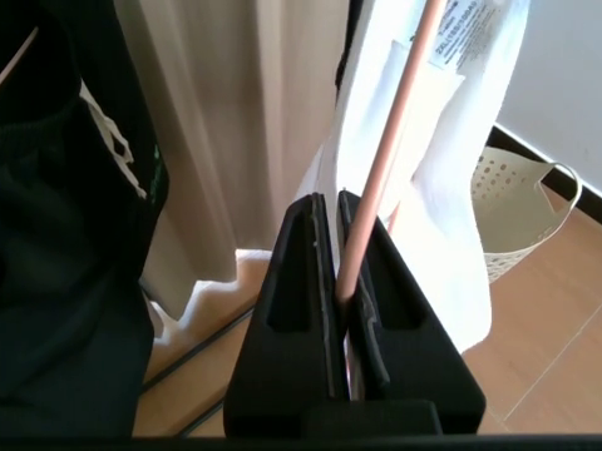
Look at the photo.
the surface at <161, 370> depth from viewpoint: 1136 mm
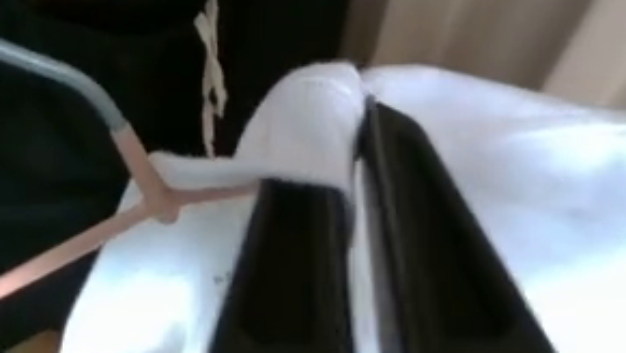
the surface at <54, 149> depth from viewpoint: 512 mm
